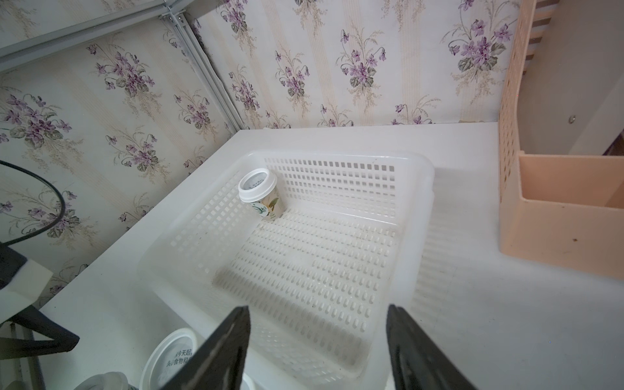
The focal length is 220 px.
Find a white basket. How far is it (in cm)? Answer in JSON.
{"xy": [319, 267], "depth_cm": 33.0}
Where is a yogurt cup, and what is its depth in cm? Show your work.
Pixel: (258, 192)
Edge pixels: (241, 200), (278, 190)
Size in pixels = sqrt((278 - 241)^2 + (200 - 190)^2) = 38 px
Physical size ≈ 6.8 cm
Depth = focal length * physical size / size in pixels = 220 * 6.8 / 38 = 39.4 cm
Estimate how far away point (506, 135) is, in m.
0.319
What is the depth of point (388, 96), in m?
0.540
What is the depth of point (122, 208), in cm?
63.0
